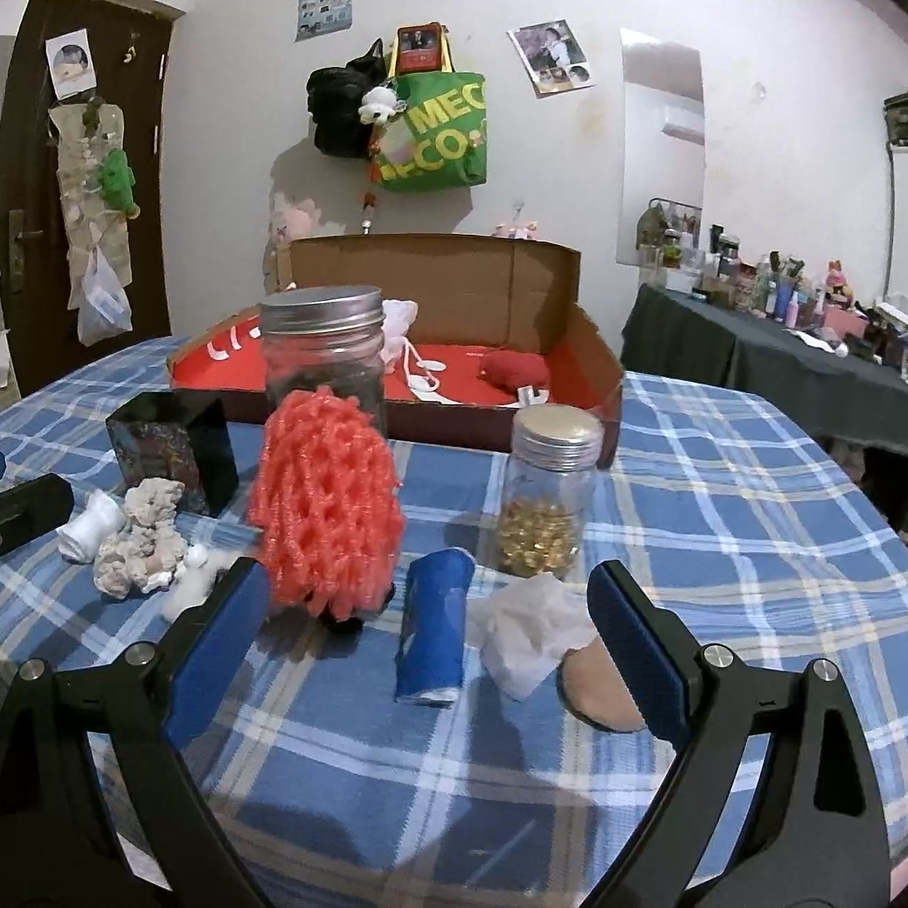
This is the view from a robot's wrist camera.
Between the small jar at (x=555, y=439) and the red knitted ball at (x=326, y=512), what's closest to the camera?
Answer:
red knitted ball
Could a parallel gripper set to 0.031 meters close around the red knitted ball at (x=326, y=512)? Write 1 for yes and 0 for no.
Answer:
0
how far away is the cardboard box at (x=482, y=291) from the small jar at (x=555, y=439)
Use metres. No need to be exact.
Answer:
0.37
